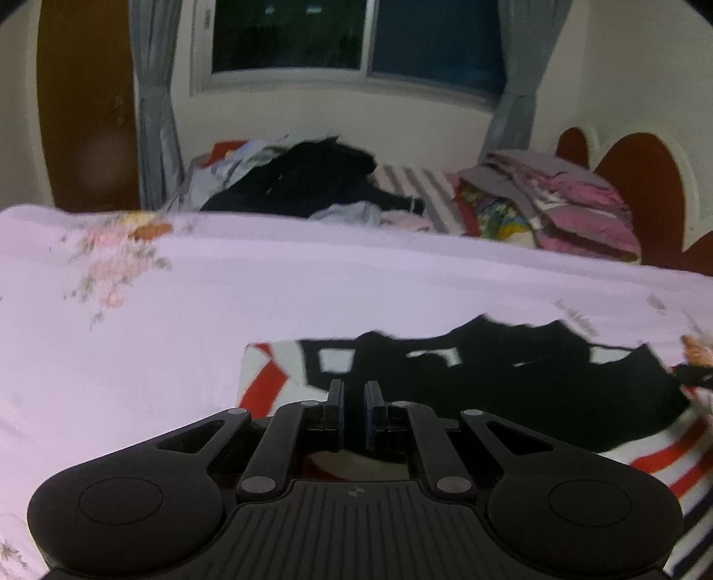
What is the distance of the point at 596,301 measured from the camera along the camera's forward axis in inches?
13.80

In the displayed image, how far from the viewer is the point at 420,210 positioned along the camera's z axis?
115.0 cm

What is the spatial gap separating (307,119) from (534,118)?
1239 millimetres

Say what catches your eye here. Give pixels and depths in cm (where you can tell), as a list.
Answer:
- pale pink floral bedsheet (311, 285): 30.9 cm
- red headboard (642, 188)
- small black garment (526, 379): 24.7 cm

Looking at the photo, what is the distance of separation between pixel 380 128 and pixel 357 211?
0.979 m

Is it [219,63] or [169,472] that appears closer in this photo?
[169,472]

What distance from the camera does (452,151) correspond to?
1.616m

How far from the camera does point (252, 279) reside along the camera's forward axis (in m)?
0.308

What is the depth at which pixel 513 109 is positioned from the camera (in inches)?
54.63

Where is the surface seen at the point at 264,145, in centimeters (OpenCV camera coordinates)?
(-34.5, -60.5, 107.5)

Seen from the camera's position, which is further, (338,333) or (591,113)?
(591,113)

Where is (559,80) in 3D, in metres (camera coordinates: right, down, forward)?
(1.148, -1.315, 1.299)

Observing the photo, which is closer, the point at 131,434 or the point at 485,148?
the point at 131,434

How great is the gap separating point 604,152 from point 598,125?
21.8 cm

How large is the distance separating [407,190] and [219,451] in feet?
4.591

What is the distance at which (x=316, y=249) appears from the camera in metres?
0.356

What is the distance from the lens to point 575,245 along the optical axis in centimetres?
81.3

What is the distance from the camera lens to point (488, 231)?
1.077m
